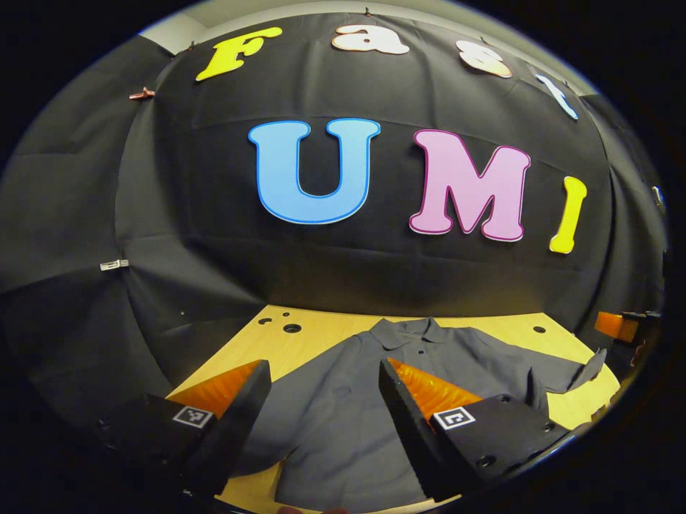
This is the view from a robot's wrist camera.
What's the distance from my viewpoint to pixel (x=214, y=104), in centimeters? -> about 43.9 cm
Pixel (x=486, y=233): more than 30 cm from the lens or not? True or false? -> true
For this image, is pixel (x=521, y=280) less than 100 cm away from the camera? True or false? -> true
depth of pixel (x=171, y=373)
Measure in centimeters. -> about 52.1 cm
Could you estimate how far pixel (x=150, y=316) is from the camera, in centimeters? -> about 52.4 cm
